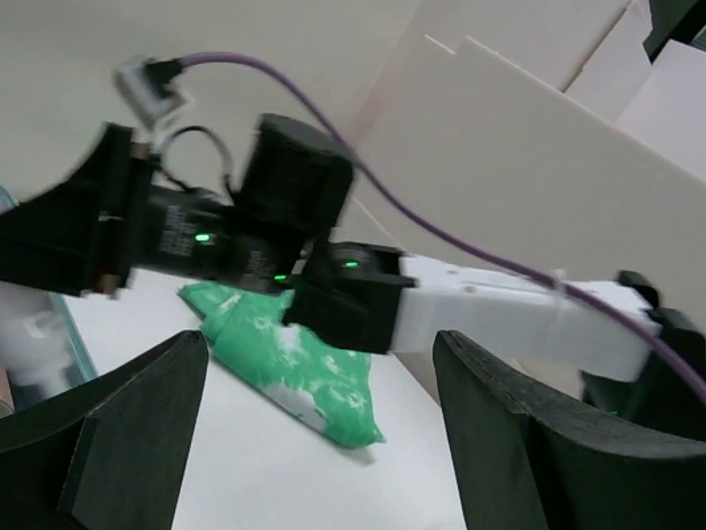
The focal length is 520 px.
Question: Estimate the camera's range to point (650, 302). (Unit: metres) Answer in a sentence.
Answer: The camera is separated from point (650, 302) by 0.396 metres.

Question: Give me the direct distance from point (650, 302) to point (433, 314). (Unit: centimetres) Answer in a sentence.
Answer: Point (650, 302) and point (433, 314) are 17.4 centimetres apart.

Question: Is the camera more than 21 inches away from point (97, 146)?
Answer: No.

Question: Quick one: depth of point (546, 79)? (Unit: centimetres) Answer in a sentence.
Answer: Point (546, 79) appears at a camera distance of 146.6 centimetres.

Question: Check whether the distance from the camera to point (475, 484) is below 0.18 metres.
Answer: Yes.

